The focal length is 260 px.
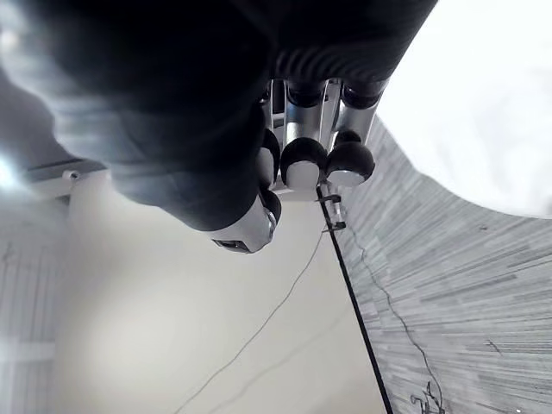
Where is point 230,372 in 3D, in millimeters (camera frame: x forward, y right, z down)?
(1770, -260, 1055)

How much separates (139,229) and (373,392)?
6.780 feet

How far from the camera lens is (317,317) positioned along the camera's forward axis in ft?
6.44

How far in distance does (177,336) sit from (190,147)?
2.02 metres

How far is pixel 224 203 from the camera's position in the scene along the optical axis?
78 mm

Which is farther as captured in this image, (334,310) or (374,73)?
(334,310)

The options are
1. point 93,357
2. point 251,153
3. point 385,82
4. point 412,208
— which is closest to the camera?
point 251,153

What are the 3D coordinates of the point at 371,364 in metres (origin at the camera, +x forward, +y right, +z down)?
(1.904, 0.748, 1.079)

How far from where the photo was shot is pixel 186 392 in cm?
170.8

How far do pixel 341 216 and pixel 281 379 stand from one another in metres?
1.26

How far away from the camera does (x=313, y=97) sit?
12.8 cm

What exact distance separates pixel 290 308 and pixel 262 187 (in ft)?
6.50

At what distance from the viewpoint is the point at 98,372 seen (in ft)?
5.58

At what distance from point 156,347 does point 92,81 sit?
6.801ft

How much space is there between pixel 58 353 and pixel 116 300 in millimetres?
468

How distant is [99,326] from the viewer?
5.820 ft

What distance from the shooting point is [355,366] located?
1.89 meters

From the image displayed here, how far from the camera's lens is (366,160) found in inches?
4.77

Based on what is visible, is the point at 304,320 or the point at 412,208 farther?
the point at 304,320

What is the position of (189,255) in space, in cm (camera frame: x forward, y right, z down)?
(195.2, -59.7, 29.0)

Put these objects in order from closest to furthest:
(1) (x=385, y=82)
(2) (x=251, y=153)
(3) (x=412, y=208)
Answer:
1. (2) (x=251, y=153)
2. (1) (x=385, y=82)
3. (3) (x=412, y=208)

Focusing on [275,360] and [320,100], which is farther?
[275,360]

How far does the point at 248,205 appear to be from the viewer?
0.289ft
